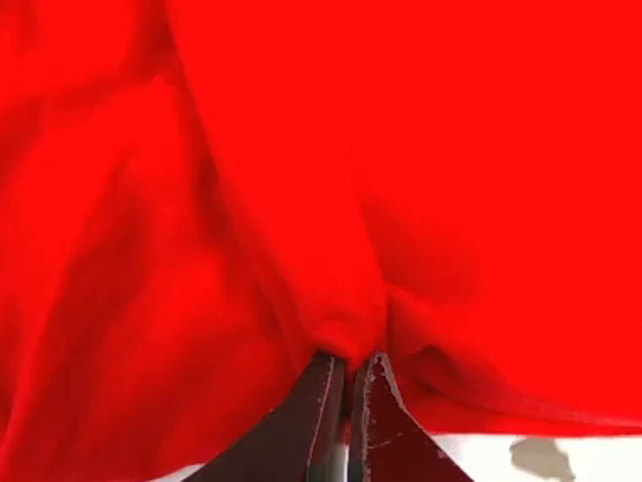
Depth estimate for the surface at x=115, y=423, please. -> Roughly 0.140m.
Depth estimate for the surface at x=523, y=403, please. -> Roughly 0.139m.
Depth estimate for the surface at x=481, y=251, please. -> Roughly 0.140m.
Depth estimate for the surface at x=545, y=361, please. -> Roughly 0.138m.
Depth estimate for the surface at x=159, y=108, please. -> Roughly 0.140m.
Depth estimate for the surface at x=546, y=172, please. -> Roughly 0.142m.
